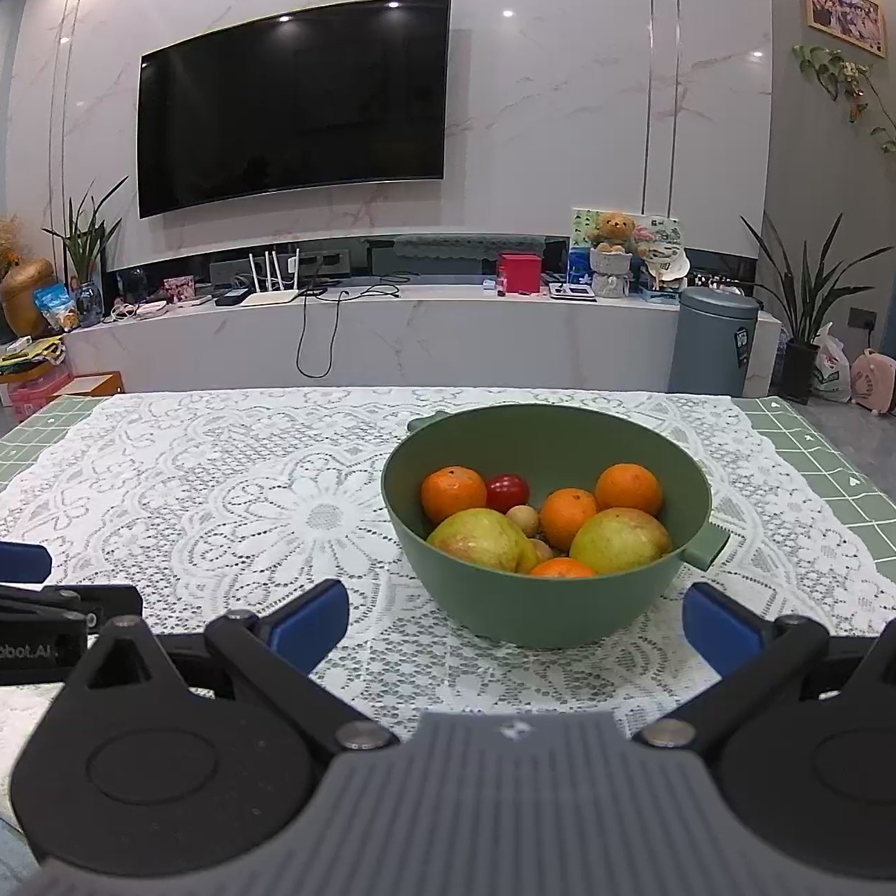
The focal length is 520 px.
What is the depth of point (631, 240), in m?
1.691
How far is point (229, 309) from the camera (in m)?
1.534
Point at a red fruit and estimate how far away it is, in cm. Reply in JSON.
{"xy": [508, 490], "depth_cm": 38.0}
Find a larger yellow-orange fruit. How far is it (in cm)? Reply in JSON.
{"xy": [623, 484], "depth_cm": 33.7}
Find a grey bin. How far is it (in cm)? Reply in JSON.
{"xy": [716, 325], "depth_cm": 140.5}
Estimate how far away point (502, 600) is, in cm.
24.5
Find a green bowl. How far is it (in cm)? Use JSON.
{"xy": [558, 447], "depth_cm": 39.9}
